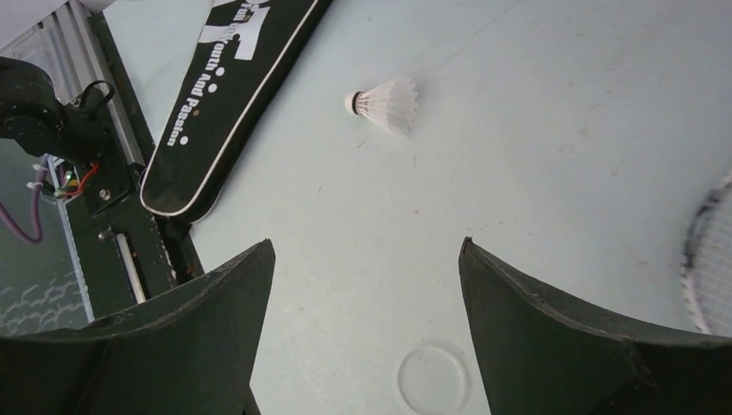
### Which is closer to your fingertips, the black bag located at (257,30) or the white shuttlecock?
the white shuttlecock

